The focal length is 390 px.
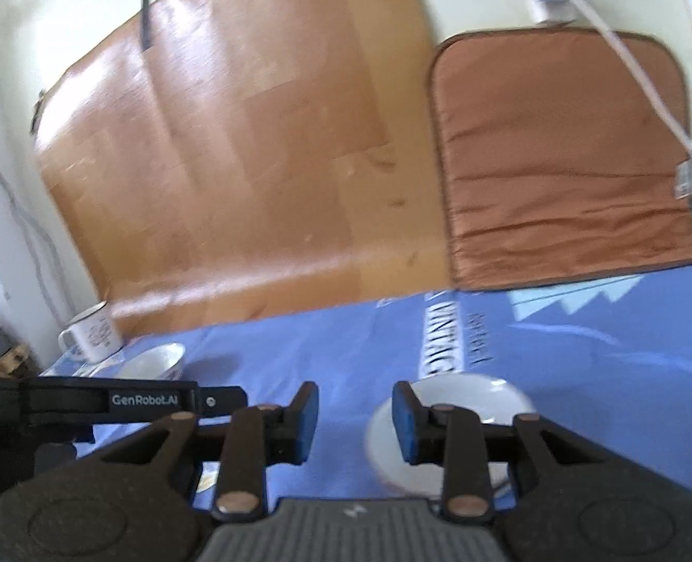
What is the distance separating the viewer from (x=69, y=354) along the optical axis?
0.586 metres

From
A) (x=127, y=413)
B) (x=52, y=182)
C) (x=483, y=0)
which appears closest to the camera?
(x=127, y=413)

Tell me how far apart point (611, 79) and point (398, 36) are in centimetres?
27.8

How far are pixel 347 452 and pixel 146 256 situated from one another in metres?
0.579

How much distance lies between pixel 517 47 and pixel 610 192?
8.68 inches

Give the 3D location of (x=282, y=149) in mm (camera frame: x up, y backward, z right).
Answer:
(186, -526, -90)

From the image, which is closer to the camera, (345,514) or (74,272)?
(345,514)

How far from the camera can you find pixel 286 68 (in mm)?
472

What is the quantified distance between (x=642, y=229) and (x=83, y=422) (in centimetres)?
59.2

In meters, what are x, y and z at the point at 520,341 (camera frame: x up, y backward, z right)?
(-0.052, -0.316, 0.153)

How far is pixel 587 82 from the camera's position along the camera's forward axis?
368mm

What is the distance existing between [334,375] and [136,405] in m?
0.221

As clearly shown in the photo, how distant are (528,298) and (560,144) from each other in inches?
7.99

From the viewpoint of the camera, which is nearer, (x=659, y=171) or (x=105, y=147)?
(x=659, y=171)

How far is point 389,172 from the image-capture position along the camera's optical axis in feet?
1.662

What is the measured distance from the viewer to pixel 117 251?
2.223 ft

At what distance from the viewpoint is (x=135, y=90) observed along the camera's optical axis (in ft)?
1.725

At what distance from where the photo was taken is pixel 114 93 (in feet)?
1.747

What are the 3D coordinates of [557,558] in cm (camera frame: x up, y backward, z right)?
(-3.8, -3.8, 2.9)

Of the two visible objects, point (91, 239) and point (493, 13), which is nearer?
point (493, 13)

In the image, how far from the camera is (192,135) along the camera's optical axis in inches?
21.44

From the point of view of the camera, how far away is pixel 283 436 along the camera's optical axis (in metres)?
0.087

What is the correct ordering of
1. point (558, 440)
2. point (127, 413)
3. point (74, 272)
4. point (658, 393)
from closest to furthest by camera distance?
1. point (558, 440)
2. point (127, 413)
3. point (658, 393)
4. point (74, 272)
